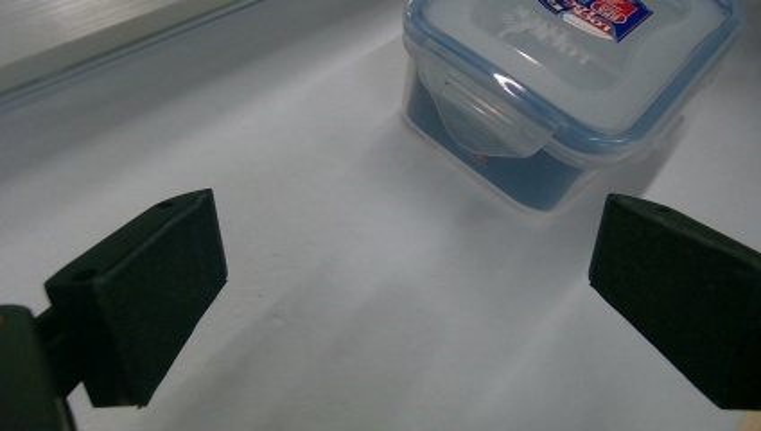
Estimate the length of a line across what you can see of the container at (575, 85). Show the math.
Actual size: about 9.9 cm
Opposite edges: (404, 105), (682, 105)
Size in the image = 682 - 404 = 278 px
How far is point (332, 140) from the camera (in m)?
0.165
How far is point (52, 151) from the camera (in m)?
0.149
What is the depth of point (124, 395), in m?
0.064
